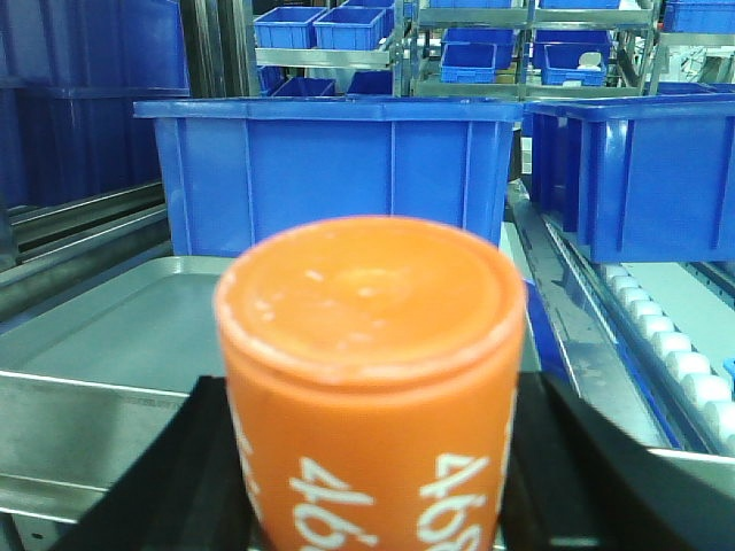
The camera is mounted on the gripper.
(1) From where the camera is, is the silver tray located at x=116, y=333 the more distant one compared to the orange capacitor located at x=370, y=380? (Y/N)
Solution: Y
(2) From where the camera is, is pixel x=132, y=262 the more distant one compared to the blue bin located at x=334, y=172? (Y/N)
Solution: Y
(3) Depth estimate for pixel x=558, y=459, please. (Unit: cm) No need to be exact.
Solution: 9 cm
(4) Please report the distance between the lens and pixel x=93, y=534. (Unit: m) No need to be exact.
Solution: 0.08 m
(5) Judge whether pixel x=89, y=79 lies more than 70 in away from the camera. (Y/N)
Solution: N
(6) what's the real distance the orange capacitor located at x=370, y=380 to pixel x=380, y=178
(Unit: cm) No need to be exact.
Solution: 47 cm
